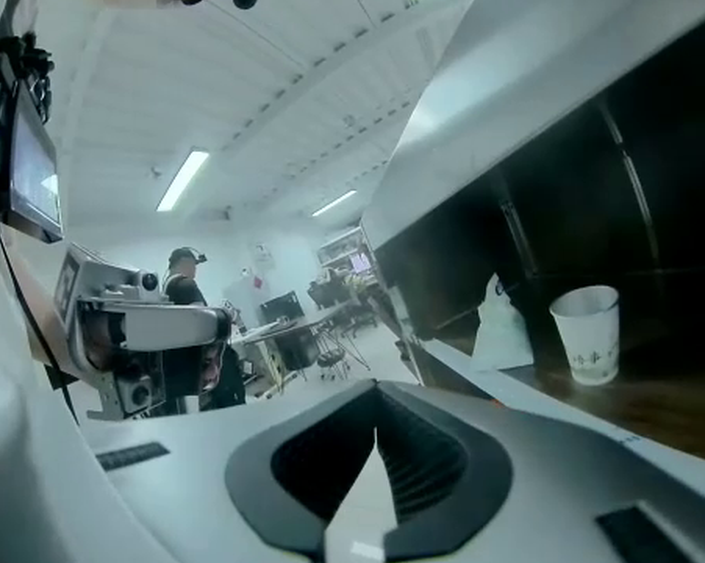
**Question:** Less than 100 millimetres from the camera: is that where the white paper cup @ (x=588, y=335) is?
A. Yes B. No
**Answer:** B.

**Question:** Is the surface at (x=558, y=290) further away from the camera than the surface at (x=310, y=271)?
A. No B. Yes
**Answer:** A.

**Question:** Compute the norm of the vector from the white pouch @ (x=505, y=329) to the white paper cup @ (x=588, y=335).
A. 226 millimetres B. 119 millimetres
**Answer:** B.

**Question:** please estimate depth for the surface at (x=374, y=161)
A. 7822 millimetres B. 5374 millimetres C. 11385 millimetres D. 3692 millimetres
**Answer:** D.

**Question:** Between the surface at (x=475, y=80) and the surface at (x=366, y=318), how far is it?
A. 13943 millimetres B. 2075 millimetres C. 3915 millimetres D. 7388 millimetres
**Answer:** C.

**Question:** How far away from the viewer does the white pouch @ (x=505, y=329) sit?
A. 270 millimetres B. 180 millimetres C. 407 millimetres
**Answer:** A.

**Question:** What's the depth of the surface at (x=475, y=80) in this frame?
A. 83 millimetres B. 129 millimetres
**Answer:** A.

